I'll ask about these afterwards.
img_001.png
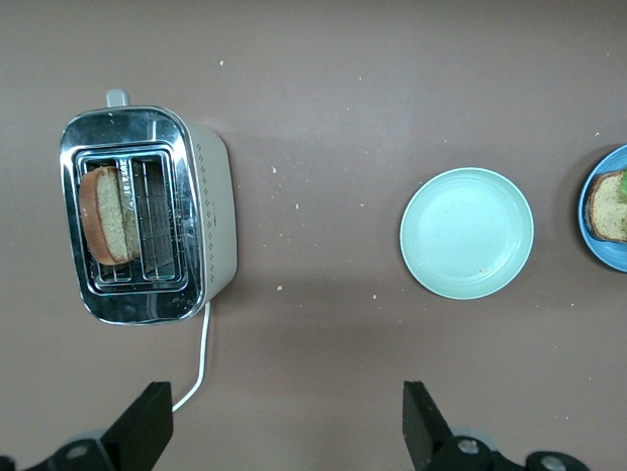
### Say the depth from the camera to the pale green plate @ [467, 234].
~598 millimetres

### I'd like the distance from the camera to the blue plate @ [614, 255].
~585 millimetres

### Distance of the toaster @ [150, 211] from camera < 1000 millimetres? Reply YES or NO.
YES

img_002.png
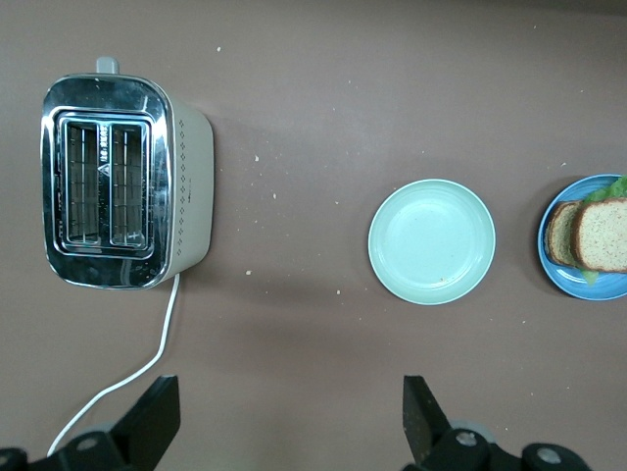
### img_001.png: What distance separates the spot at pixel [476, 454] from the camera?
~100 millimetres

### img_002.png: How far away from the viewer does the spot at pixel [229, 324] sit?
~638 millimetres

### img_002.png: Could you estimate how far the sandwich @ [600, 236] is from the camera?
~542 millimetres

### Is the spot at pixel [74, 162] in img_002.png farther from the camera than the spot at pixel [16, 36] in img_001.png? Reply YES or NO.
NO

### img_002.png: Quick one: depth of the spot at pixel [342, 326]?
~634 millimetres

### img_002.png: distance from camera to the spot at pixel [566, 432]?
~647 millimetres

